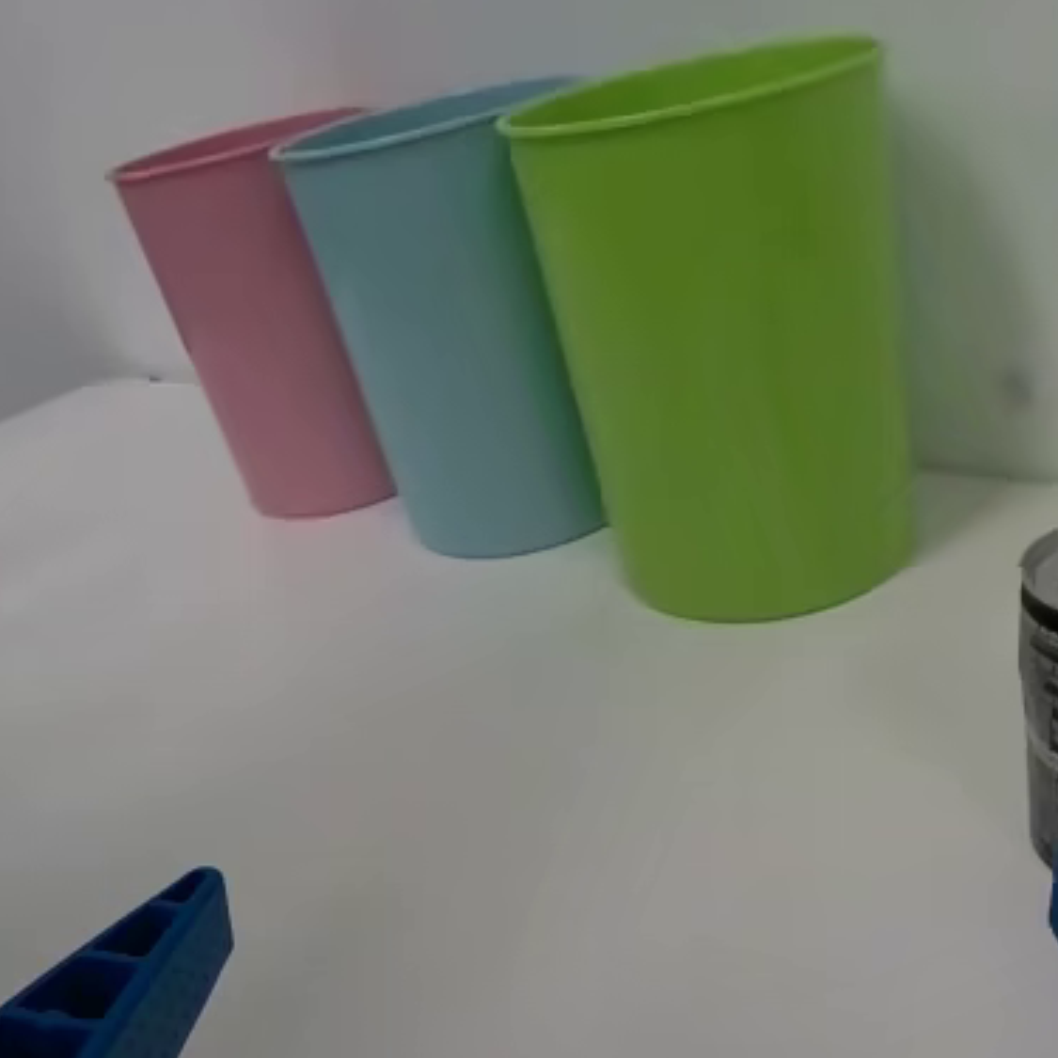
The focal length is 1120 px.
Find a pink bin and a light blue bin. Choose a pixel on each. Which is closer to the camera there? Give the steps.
Pink bin: pixel (224, 244), depth ≈ 62.3 cm
Light blue bin: pixel (421, 244), depth ≈ 52.4 cm
Depths: 52.4 < 62.3
Answer: light blue bin
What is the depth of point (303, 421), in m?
0.681
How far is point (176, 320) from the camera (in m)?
0.676
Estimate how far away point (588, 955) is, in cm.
35.7
